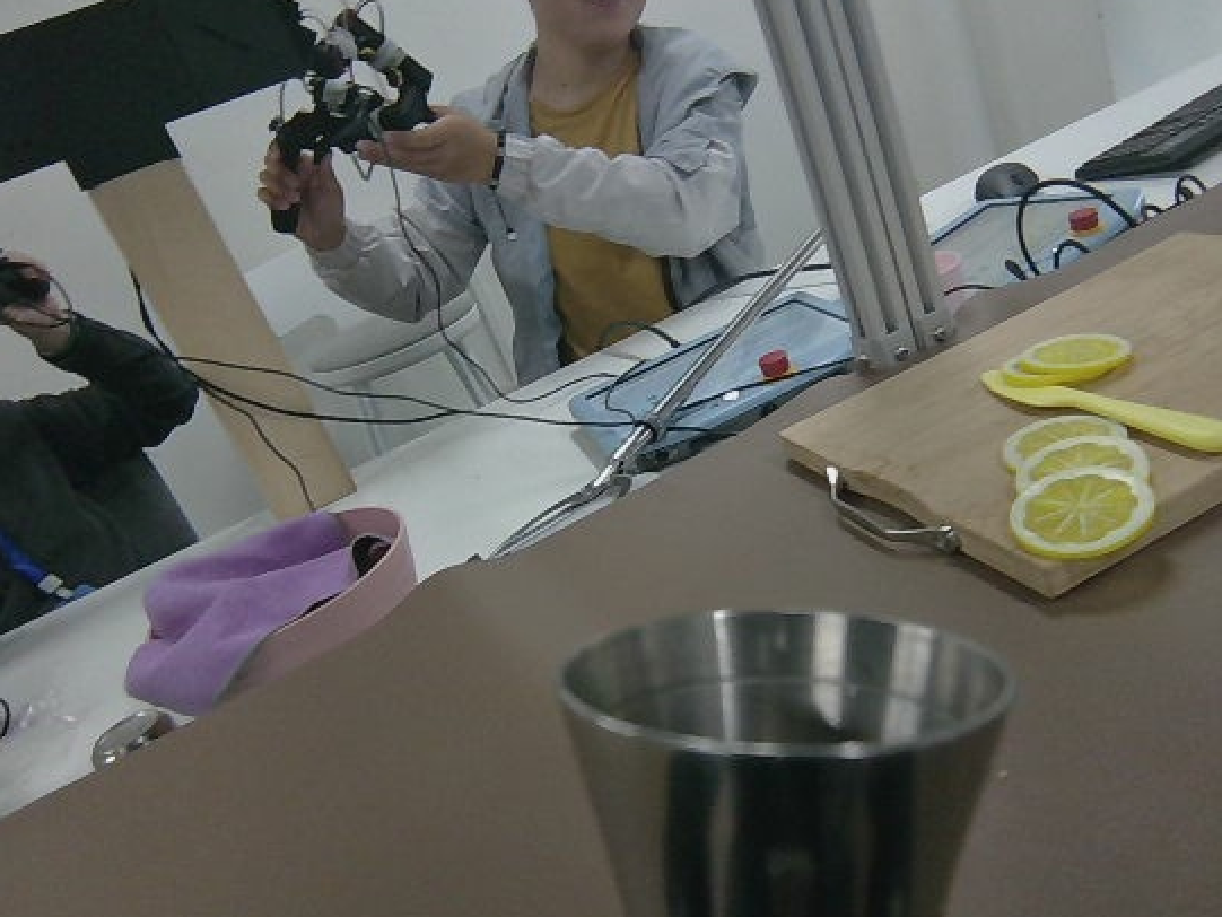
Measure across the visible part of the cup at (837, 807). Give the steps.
Physical span ~ 4.7 cm
Opposite edges: (592, 807), (976, 807)
Span in the image = 976 - 592 = 384 px
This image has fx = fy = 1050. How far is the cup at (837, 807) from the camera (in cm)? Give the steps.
Depth = focal length * physical span / span in the image = 1050 * 4.7 / 384 = 12.9 cm
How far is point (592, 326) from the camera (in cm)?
149.1
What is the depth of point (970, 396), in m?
0.594
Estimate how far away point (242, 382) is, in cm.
110.9
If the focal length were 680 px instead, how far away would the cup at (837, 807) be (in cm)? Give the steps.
Depth = focal length * physical span / span in the image = 680 * 4.7 / 384 = 8.3 cm
